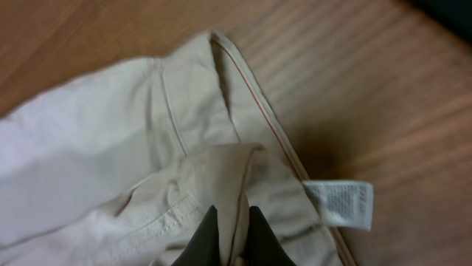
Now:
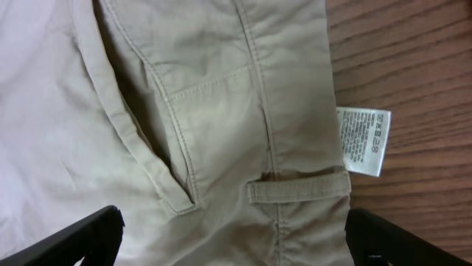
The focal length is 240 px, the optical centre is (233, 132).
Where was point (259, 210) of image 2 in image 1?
hidden
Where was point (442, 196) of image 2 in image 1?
[429, 159]
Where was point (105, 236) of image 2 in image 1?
on the gripper
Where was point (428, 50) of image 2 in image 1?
[358, 32]
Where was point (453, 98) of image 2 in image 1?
[400, 66]
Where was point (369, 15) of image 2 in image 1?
[297, 21]
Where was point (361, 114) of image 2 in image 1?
moved
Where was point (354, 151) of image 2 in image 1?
moved
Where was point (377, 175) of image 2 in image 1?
moved
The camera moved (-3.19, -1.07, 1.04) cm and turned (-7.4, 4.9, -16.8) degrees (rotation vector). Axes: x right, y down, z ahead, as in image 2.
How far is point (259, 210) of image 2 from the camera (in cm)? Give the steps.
Match in image 1: hidden, so can't triangulate
Estimated depth: about 17.0 cm
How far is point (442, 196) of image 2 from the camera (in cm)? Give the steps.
Match in image 1: (429, 159)
Lens distortion: small
Without the rotation = (429, 159) rotated by (7.4, -4.9, 16.8) degrees = (384, 176)
Disparity in x = 384 - 442 = -58 px
Pixels from centre = 384 - 233 = 151 px
Depth = (focal length * move right - pixels from centre * move ahead) / disparity = (240 * (-3.19) - 151 * 1.04) / (-58) = (-765.6 - 157.04) / (-58) = -922.64 / (-58) = 15.9 cm
